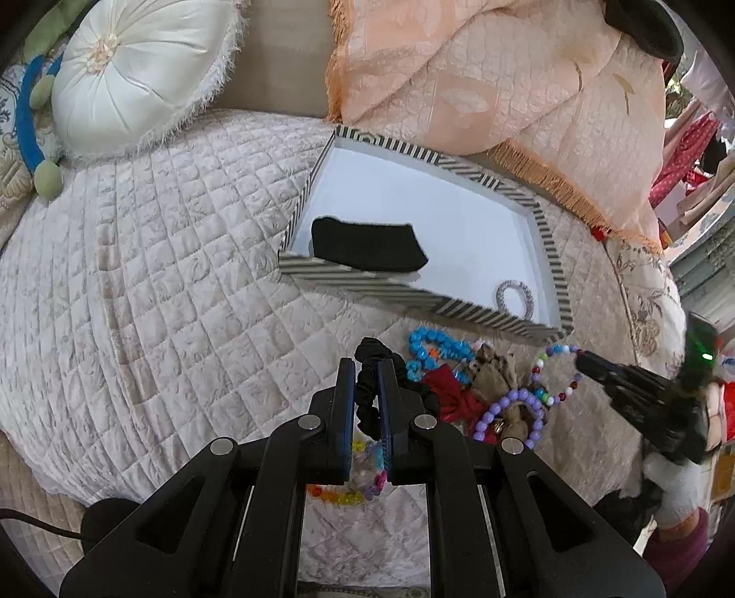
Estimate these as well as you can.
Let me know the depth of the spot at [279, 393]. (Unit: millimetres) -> 202
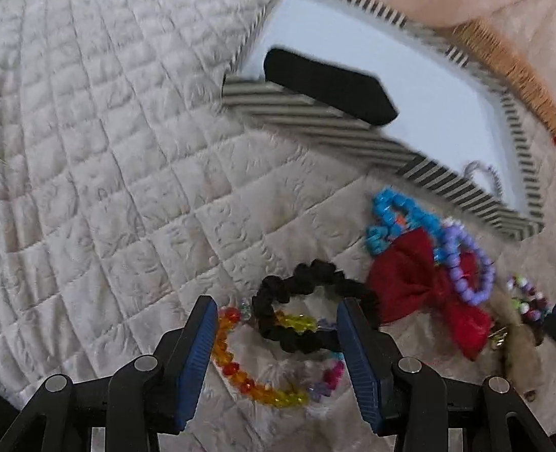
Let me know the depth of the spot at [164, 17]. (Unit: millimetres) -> 245
